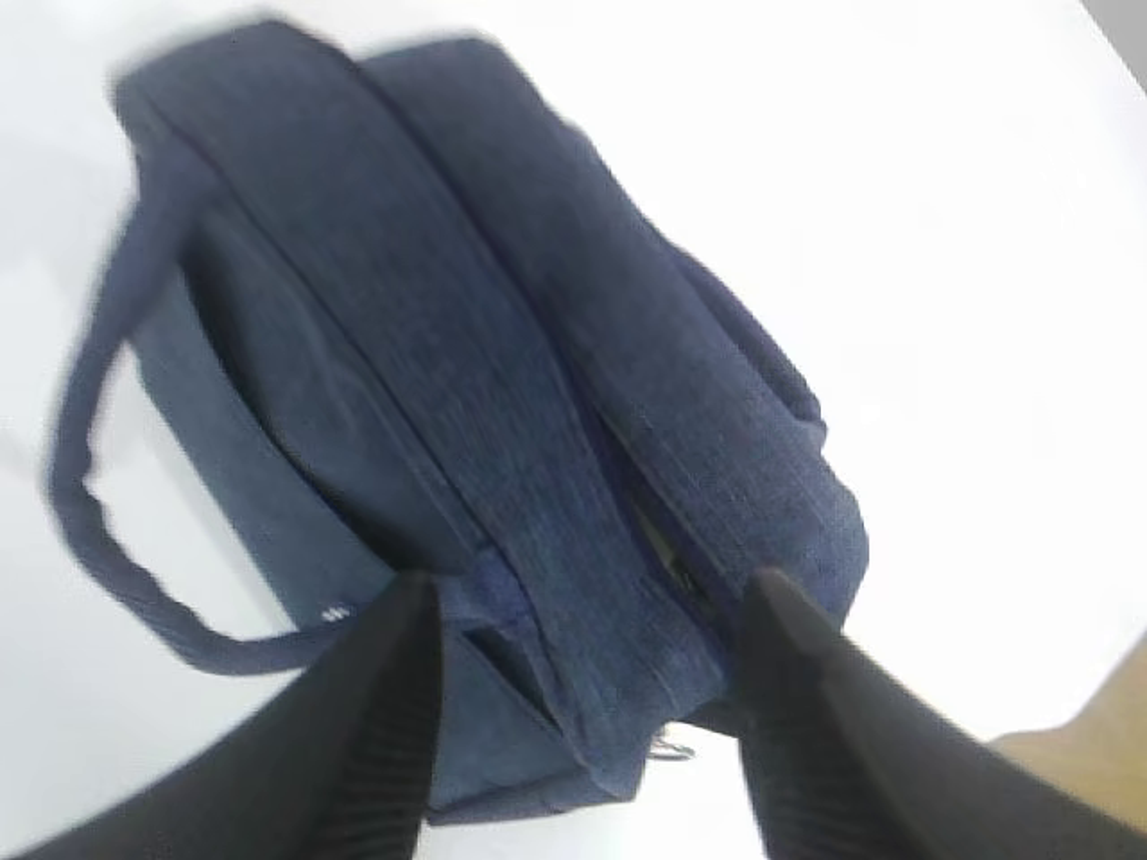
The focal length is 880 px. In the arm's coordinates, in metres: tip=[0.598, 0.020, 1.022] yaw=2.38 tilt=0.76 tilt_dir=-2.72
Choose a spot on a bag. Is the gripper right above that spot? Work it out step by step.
Bag: pixel (502, 359)
Going straight down, the gripper lands at: (355, 674)
Offset right in the image ≈ 0.005 m
Offset up in the image ≈ 0.068 m
Image right, in the arm's axes = (cos(yaw), sin(yaw)) = (cos(2.38), sin(2.38)) = (-0.724, 0.690)
Image up, in the arm's axes = (-sin(yaw), cos(yaw)) = (-0.690, -0.724)
Move = offset right × image right + offset up × image up = 0.005 × (-0.724, 0.690) + 0.068 × (-0.690, -0.724) = (-0.051, -0.046) m
New position = tip + move = (0.598, 0.020) + (-0.051, -0.046) = (0.547, -0.026) m
Distance to move = √((-0.051)² + (-0.046)²) = 0.069 m
Lined up (within 0.02 m)? 0.069 ≥ 0.02, so no
